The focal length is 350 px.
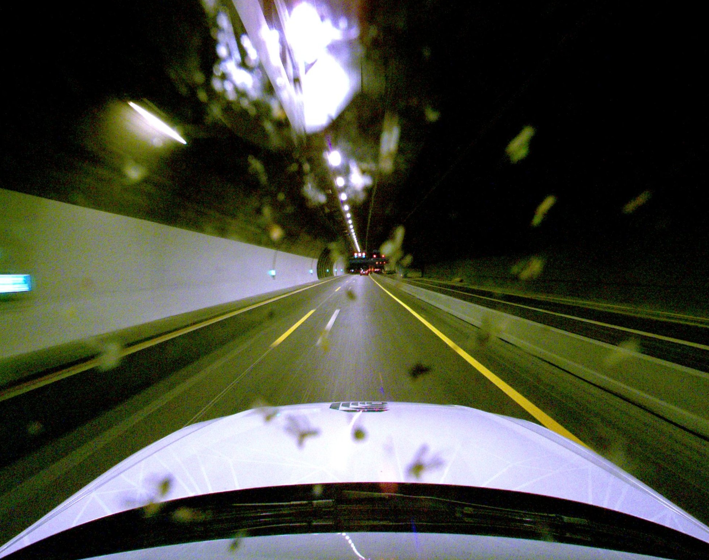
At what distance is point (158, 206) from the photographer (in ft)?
34.6

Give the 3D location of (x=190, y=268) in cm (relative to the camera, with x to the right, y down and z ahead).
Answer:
(-632, -45, 1356)

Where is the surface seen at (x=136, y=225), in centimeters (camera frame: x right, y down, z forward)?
(-618, -153, 994)

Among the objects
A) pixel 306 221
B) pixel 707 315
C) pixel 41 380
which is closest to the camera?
pixel 41 380

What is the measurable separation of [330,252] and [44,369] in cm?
5922

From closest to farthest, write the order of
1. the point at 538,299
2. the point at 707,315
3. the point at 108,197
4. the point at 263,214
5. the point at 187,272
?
the point at 108,197 → the point at 707,315 → the point at 187,272 → the point at 538,299 → the point at 263,214

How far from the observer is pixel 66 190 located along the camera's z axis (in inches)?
290

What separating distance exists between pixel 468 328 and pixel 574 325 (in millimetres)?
2740

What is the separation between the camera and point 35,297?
7.02m

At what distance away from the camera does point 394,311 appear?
1261 centimetres

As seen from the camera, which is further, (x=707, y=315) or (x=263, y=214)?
(x=263, y=214)

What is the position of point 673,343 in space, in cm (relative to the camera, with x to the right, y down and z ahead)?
(605, 118, 677)

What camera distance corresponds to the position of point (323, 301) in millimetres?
17005

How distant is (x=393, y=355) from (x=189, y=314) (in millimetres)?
8497

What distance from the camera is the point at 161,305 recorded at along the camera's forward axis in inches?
444

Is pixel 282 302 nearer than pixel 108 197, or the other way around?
pixel 108 197

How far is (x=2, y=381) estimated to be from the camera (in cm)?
491

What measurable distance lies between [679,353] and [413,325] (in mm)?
5179

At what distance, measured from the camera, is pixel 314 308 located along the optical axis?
1425 cm

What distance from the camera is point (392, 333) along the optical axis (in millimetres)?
8403

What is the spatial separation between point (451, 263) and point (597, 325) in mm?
32008

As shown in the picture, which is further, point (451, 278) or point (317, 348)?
point (451, 278)

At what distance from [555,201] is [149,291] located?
17388 millimetres
